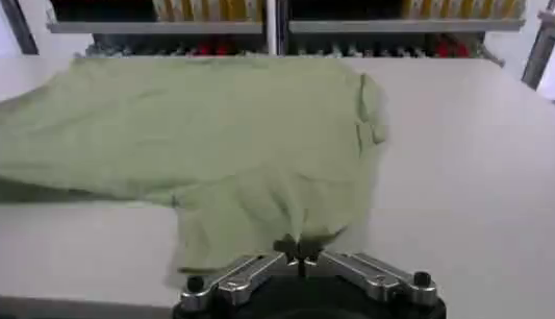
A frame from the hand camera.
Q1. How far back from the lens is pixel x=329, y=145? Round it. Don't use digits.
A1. sixteen inches

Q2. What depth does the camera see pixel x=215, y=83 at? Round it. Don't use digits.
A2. twenty-four inches

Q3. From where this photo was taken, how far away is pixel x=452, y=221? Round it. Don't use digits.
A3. twelve inches

